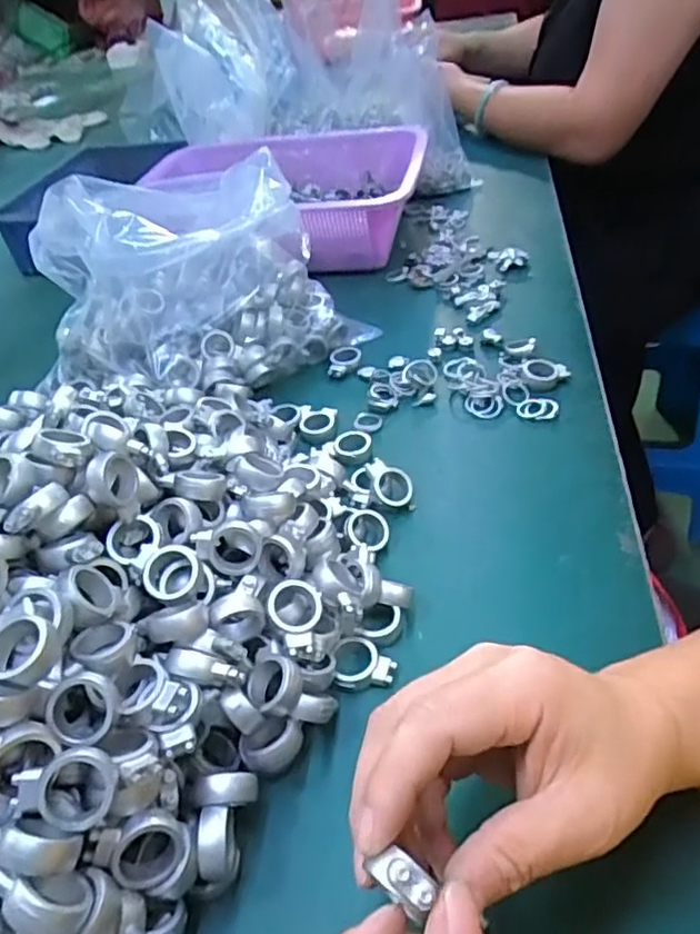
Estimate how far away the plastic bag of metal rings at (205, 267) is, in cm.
53.6
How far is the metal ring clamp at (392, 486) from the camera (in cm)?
42.8
